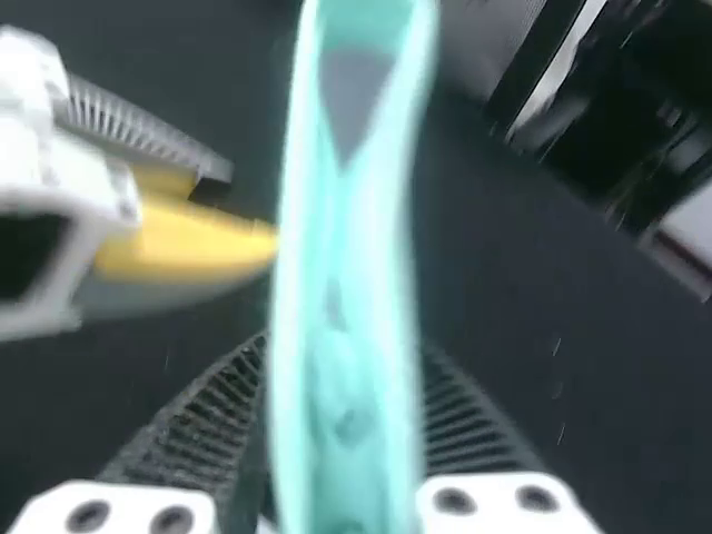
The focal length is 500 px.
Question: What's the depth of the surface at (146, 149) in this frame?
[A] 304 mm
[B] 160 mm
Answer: B

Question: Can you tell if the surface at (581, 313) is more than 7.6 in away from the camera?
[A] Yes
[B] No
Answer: A

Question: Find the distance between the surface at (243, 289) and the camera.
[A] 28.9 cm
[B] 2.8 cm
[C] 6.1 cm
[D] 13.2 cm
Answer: A

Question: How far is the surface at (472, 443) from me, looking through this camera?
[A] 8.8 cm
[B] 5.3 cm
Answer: A

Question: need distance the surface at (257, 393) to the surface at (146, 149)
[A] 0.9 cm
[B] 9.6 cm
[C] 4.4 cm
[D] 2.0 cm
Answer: B

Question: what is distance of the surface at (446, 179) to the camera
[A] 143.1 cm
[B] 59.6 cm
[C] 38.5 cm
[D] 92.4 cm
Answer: C

